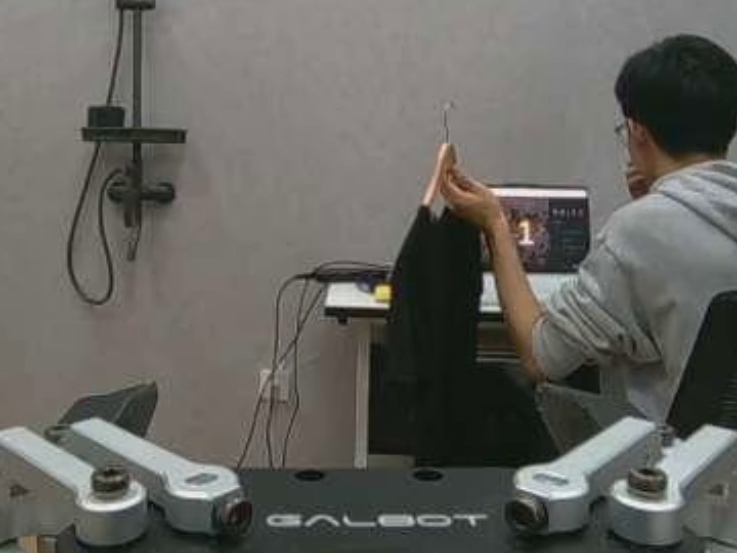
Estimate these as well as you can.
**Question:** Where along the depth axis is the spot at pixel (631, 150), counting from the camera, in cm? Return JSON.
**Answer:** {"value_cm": 136.5}

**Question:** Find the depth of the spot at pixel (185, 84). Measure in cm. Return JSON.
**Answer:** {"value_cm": 220.8}

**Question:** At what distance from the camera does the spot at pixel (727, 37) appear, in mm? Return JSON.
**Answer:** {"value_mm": 2178}

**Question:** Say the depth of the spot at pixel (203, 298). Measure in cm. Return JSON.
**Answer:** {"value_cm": 231.2}

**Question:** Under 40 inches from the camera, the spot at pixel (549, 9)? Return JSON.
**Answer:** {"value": false}

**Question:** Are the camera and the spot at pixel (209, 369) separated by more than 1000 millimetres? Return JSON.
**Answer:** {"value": true}

